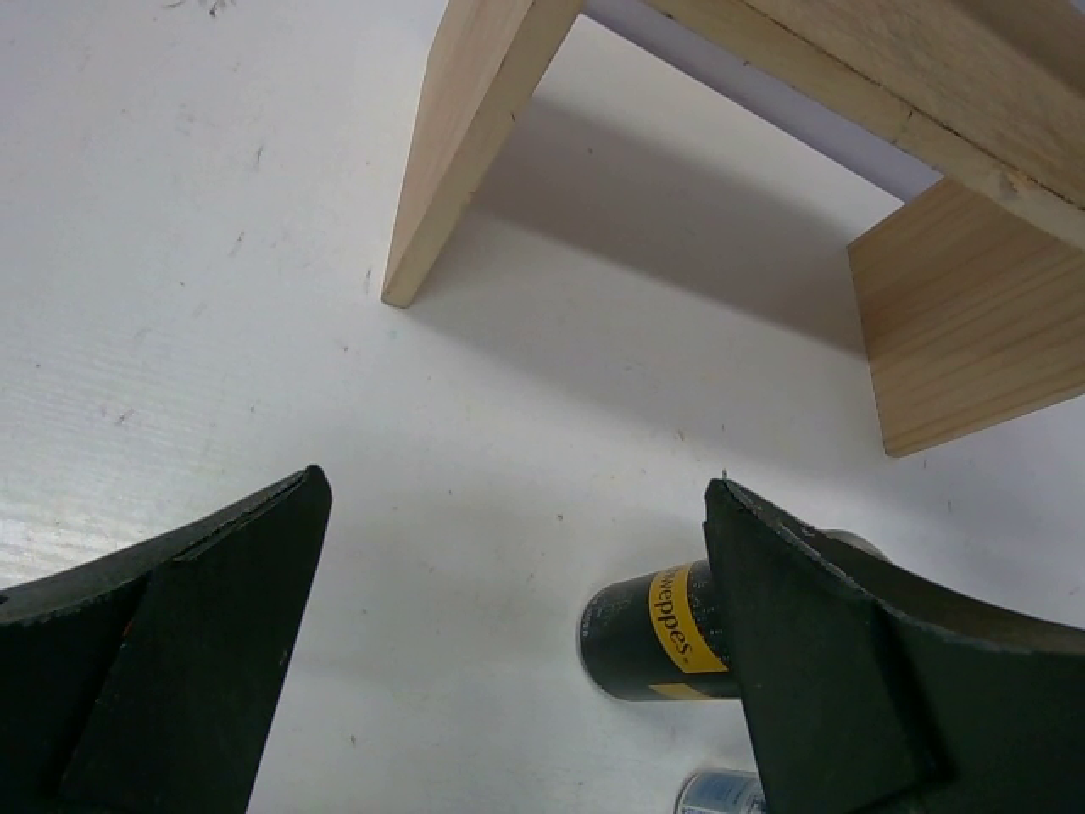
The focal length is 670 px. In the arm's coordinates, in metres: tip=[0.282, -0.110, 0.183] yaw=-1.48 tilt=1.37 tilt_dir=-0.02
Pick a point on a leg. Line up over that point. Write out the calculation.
Leg: at (970, 295)
Going straight down, the gripper lands at: (342, 606)
Offset right in the image ≈ 0.379 m
Offset up in the image ≈ 0.232 m
Image right, in the arm's axes = (cos(yaw), sin(yaw)) = (cos(-1.48), sin(-1.48)) = (0.091, -0.996)
Image up, in the arm's axes = (-sin(yaw), cos(yaw)) = (0.996, 0.091)
Move = offset right * image right + offset up * image up = 0.379 * (0.091, -0.996) + 0.232 * (0.996, 0.091) = (0.266, -0.356) m
Goal = tip + move = (0.282, -0.110) + (0.266, -0.356) = (0.548, -0.466) m
Distance to move = sqrt(0.266^2 + (-0.356)^2) = 0.444 m
Lined up to begin with (within 0.02 m)? 0.444 >= 0.02, so no
